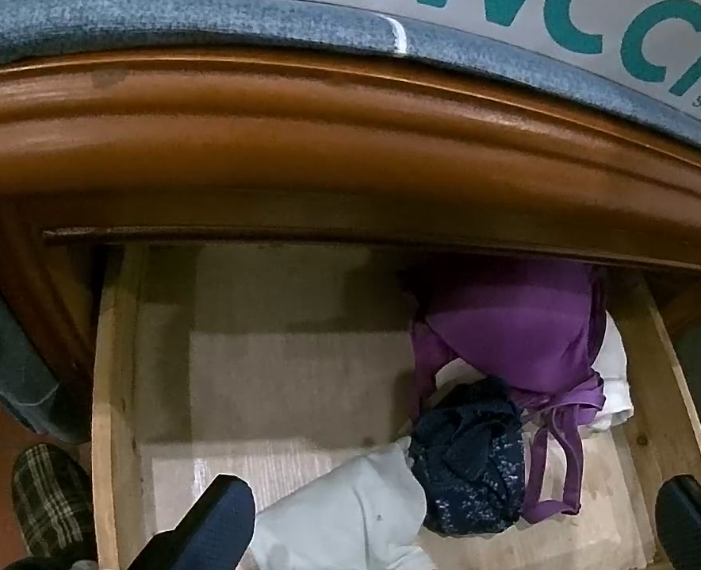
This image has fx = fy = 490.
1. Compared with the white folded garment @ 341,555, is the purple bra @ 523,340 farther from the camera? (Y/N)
Y
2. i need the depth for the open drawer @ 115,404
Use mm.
212 mm
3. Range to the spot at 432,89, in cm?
11.6 cm
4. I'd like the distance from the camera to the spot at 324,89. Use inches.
4.3 in
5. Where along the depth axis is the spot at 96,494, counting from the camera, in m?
0.178 m
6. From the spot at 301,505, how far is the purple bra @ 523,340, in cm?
15.8 cm
